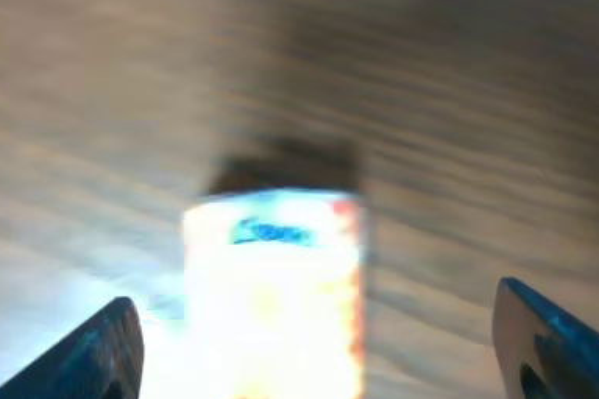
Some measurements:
Question for the scene: gripper goes 0.1m ahead in its facing direction — is the orange packet at pixel x=272, y=239 still beyond it?
No.
Quick one: lateral offset from the jaws to the orange packet at pixel x=272, y=239? Use metres.
left 0.010
